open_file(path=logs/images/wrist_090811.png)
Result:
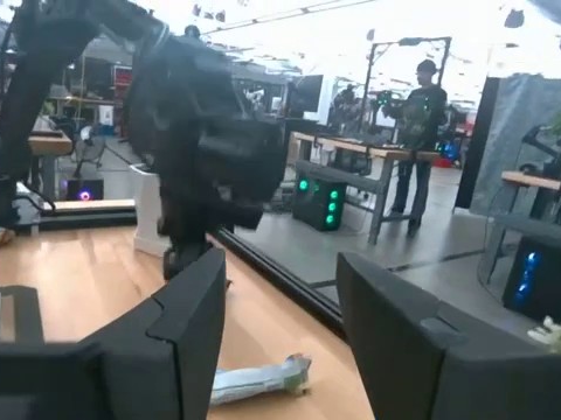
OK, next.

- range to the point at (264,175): 33.6 centimeters
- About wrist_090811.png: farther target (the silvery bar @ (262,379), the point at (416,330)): the silvery bar @ (262,379)
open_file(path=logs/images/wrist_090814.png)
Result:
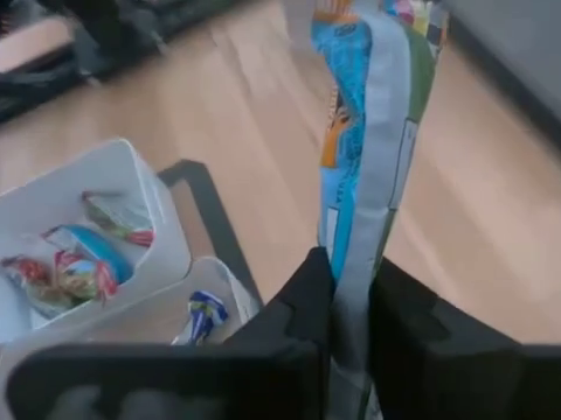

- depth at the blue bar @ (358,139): 8.4 centimeters
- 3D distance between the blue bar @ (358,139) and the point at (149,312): 35.0 centimeters
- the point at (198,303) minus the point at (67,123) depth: -19.0 centimeters
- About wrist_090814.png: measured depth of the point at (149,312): 37.8 centimeters
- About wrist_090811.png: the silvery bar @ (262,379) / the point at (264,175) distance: 18.5 centimeters
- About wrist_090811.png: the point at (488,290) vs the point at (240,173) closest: the point at (240,173)
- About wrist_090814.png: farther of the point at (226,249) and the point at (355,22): the point at (226,249)
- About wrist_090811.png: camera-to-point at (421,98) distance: 393.1 centimeters
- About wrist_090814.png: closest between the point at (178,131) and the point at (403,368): the point at (403,368)
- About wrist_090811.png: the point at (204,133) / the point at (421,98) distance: 402.5 centimeters
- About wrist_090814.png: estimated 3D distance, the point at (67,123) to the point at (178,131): 17.7 centimeters
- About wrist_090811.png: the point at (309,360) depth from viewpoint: 36.7 centimeters
